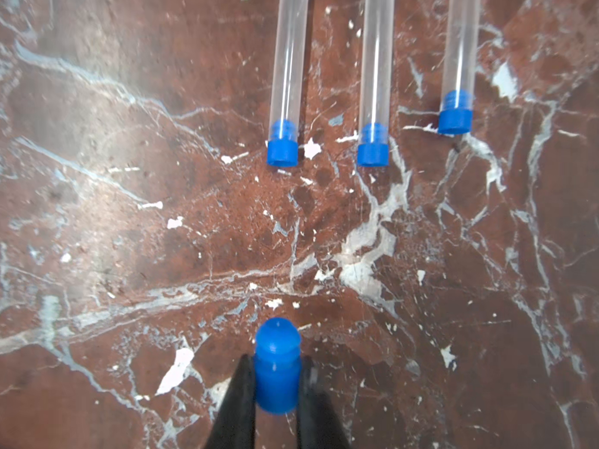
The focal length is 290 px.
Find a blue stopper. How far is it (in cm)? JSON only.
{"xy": [275, 351], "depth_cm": 8.6}
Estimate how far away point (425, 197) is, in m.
0.170
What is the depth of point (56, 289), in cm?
14.7
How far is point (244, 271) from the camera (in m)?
0.159
